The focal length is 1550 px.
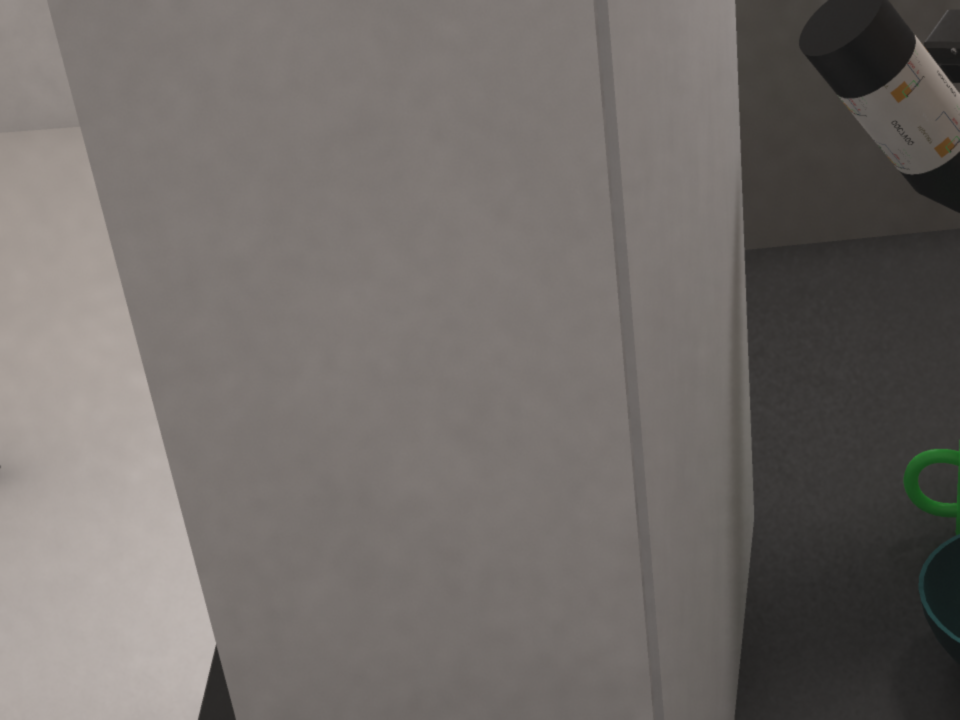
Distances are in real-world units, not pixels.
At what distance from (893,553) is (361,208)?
0.689m

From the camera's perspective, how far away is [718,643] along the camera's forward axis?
0.864 m

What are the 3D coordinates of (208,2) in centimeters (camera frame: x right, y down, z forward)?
(-8.7, -11.5, 49.8)

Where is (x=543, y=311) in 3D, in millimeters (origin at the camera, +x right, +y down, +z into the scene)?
(22, -17, 532)

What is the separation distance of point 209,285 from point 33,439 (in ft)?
6.976

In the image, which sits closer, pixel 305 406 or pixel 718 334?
pixel 305 406

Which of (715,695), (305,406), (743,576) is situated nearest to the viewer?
(305,406)

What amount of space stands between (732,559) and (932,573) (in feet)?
0.481

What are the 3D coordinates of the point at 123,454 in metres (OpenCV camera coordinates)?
(-0.574, 0.152, 2.501)

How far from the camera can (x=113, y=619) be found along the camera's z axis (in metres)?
2.132

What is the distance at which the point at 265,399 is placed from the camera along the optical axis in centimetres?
57.6

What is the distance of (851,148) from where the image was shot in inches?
58.08

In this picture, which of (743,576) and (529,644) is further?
(743,576)

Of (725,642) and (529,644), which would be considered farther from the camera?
(725,642)

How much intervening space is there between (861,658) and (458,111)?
633 mm

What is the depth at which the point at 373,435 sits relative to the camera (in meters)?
0.574

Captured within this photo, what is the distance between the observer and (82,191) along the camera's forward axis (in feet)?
11.459

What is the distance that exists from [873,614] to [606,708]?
0.478 m

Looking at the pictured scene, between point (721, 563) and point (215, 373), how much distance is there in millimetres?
401

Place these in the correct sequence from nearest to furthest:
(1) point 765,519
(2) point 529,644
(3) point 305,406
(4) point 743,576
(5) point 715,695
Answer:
(3) point 305,406 → (2) point 529,644 → (5) point 715,695 → (4) point 743,576 → (1) point 765,519

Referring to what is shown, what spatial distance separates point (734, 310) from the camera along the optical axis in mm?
964

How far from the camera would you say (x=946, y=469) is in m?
1.178

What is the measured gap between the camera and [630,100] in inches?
20.66
